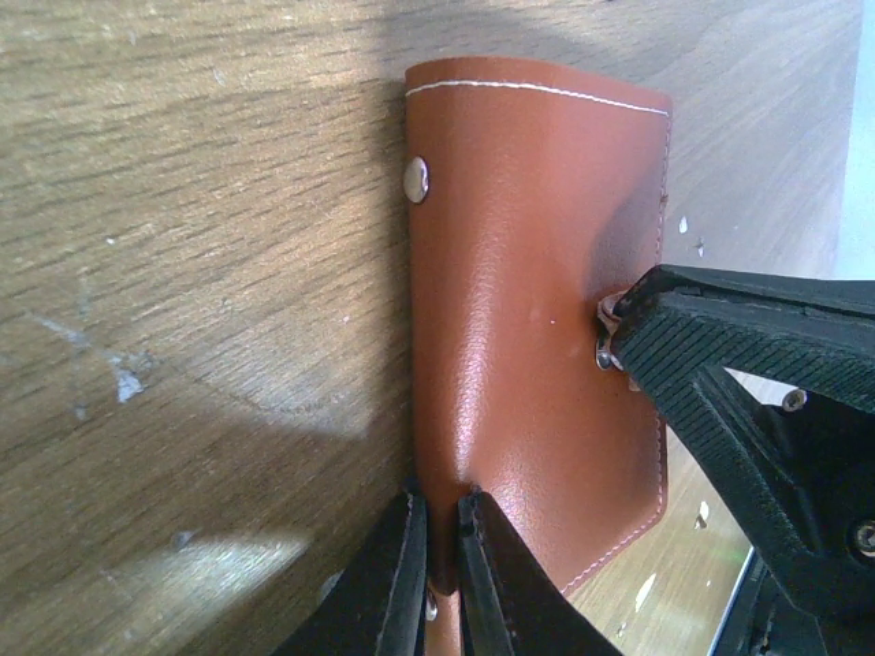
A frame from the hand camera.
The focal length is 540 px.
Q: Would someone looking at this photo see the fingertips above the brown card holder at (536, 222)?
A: no
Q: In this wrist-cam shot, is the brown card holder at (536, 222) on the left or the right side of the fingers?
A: right
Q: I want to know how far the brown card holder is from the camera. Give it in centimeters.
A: 8.5 cm
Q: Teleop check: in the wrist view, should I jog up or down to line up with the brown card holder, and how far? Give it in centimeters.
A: 5.1 cm up
